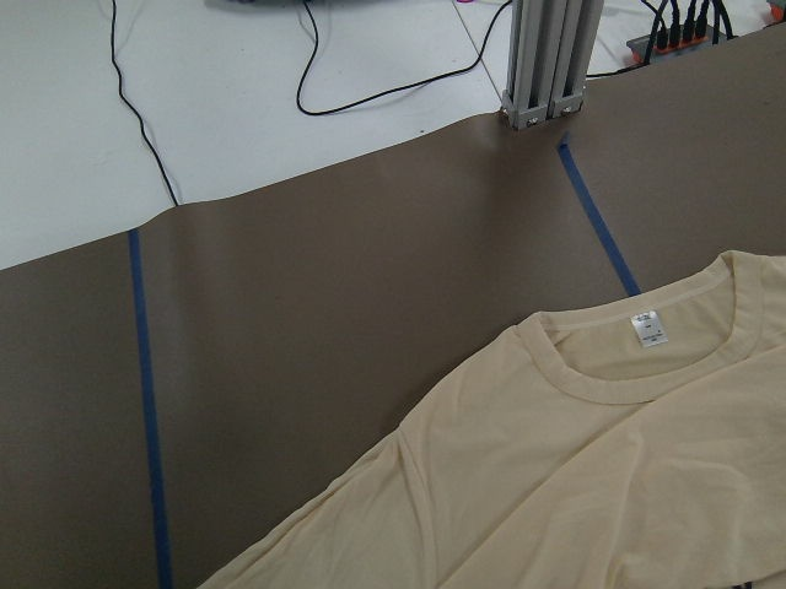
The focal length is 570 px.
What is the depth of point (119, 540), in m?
0.420
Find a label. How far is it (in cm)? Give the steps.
Pixel: (647, 325)
Endpoints: (642, 313), (655, 344)
Apparent span = √((655 − 642)² + (344 − 313)²) = 34 px
Actual span ≈ 2.5 cm
Depth = focal length × actual span ÷ apparent span = 570 × 2.5 ÷ 34 = 41.9 cm
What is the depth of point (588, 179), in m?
0.492
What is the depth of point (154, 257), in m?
0.517
